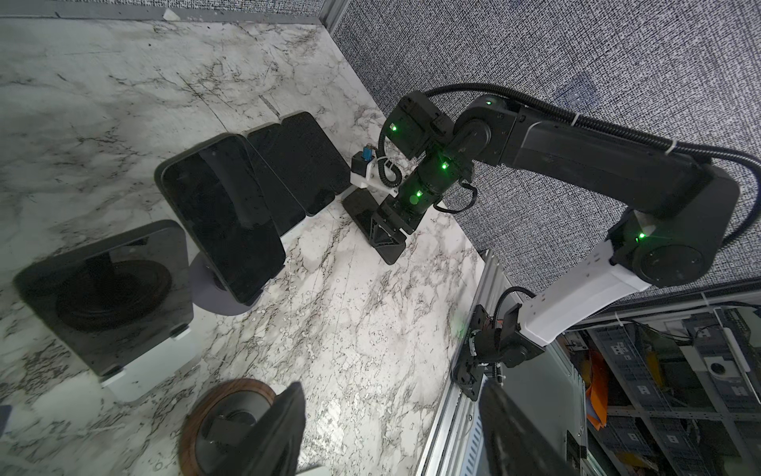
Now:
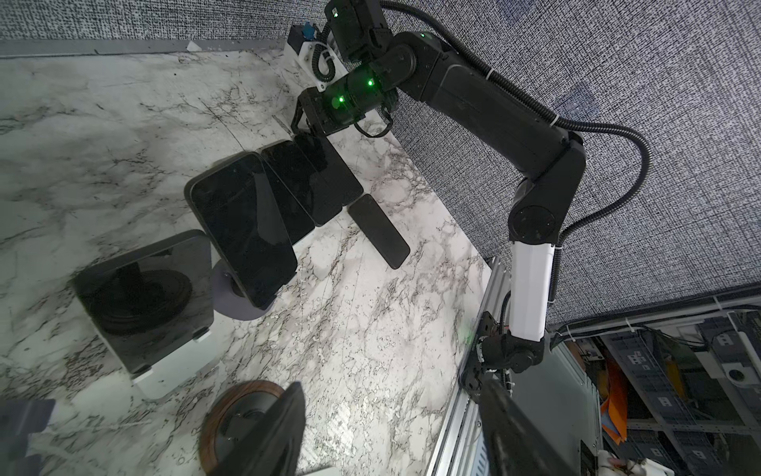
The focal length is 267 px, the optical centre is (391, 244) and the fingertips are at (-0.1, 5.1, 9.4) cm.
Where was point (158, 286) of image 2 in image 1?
[133, 278]
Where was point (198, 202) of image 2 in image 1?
[171, 188]
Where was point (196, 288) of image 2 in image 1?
[176, 280]
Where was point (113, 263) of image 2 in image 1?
[79, 253]
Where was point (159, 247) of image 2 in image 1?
[134, 236]
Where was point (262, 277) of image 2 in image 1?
[248, 269]
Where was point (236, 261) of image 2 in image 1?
[218, 253]
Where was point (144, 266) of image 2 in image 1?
[117, 256]
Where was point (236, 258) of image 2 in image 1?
[218, 250]
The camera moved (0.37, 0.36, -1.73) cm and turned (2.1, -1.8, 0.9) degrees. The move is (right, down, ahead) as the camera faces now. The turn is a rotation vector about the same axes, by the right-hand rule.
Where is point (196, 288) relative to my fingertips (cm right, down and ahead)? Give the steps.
In image 1: (176, 280)
Lens distortion: small
Corrected for the turn = (176, 280) rotated by (-2.1, 1.8, -0.9) degrees = (189, 292)
Disparity in x = 189 - 196 = -7 px, too small to triangulate
Depth ~ 22.2 cm
Right of the camera ~ -16.3 cm
Down from the camera ~ 3.4 cm
From the fingertips = (right, down, depth) - fingertips = (-16.3, 3.4, 22.2) - (-0.1, 5.1, 9.4) = (-16.2, -1.7, 12.8) cm
Would the fingertips close on that exact spot? no
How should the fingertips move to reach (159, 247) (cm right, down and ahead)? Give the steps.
In image 1: (134, 236)
Lens distortion: small
Corrected for the turn = (134, 236) rotated by (-2.1, 1.8, -0.9) degrees = (150, 250)
Disparity in x = 150 - 159 = -9 px, too small to triangulate
Depth ~ 16.9 cm
Right of the camera = (x - centre x) * depth / focal length = (159 - 391) * 16.9 / 267 = -14.7 cm
Down from the camera = (y - centre y) * depth / focal length = (247 - 244) * 16.9 / 267 = 0.2 cm
From the fingertips = (right, down, depth) - fingertips = (-14.7, 0.2, 16.9) - (-0.1, 5.1, 9.4) = (-14.6, -4.9, 7.5) cm
Would the fingertips close on that exact spot? no
